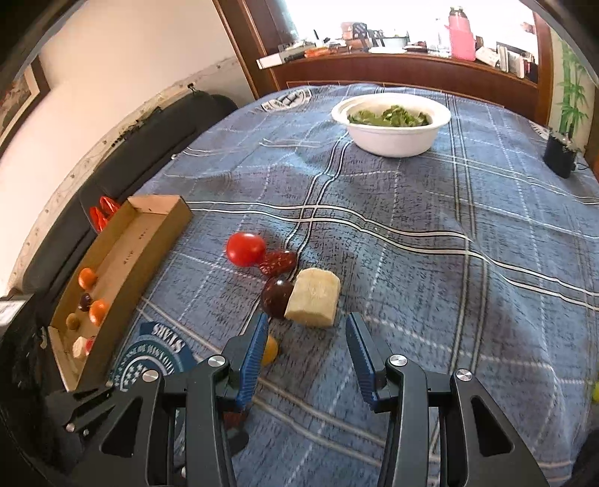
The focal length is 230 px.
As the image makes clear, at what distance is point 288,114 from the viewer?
16.99 inches

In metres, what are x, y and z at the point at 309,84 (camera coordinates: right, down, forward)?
(0.018, -0.763, 0.806)

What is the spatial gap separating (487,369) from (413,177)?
0.193m

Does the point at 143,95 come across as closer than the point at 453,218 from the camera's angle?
No

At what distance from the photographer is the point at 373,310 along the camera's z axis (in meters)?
0.140

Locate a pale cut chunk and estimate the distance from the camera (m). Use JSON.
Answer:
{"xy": [313, 296], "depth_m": 0.140}

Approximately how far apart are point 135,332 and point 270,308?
0.173m

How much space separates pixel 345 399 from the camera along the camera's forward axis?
12.0cm

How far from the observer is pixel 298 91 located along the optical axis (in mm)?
470

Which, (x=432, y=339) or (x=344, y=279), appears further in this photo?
(x=344, y=279)

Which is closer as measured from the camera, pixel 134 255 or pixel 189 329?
pixel 189 329

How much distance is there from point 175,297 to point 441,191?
294 millimetres

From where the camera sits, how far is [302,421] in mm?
117

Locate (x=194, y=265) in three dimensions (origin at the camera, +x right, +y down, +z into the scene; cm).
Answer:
(-11.9, 0.8, 22.8)

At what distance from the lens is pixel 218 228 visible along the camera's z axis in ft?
0.830

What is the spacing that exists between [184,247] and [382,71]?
0.764 metres

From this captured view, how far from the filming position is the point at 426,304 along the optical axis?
142 mm

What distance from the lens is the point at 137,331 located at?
19.4 centimetres
